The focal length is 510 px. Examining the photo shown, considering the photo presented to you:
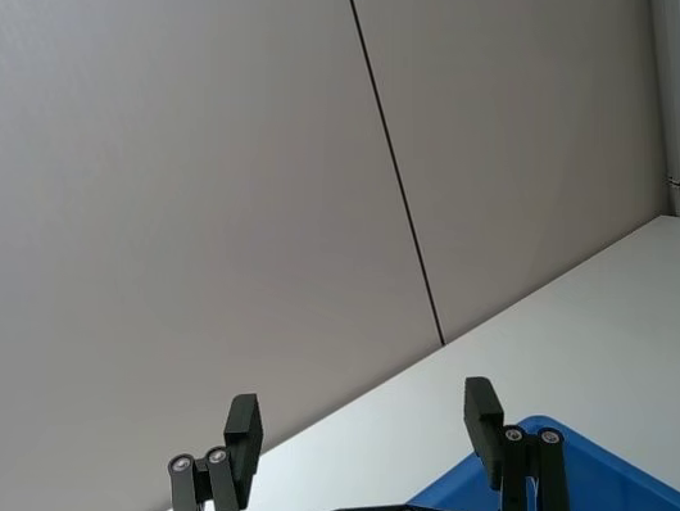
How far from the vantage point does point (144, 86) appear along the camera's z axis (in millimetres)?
417

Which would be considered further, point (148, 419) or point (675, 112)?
point (675, 112)

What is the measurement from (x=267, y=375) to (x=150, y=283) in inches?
5.95

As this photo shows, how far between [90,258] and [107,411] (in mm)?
139

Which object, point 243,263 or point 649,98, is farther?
point 649,98

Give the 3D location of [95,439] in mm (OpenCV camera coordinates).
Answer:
(-216, 163, 454)

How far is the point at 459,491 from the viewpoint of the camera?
322 mm

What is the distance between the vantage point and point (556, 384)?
487mm

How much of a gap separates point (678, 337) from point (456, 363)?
0.724 ft

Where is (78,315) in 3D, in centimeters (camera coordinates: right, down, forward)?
(-22.0, 5.0, 42.9)

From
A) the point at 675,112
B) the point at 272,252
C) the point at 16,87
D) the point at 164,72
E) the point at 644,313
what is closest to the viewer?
the point at 16,87

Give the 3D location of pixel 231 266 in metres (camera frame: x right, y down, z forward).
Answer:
(-0.102, 0.010, 0.481)

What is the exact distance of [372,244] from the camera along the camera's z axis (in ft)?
1.785

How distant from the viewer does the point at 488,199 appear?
603 mm

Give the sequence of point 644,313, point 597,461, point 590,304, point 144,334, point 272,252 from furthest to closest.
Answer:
point 590,304 → point 644,313 → point 272,252 → point 144,334 → point 597,461

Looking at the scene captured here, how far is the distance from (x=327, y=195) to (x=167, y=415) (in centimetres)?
25.9

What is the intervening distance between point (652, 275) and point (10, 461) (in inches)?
27.44

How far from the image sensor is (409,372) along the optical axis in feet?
1.869

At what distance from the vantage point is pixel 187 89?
0.433 meters

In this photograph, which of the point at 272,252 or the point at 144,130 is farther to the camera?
the point at 272,252

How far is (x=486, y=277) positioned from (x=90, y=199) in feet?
1.467

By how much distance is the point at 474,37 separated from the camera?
21.67 inches

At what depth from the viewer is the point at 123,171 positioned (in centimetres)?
42.3
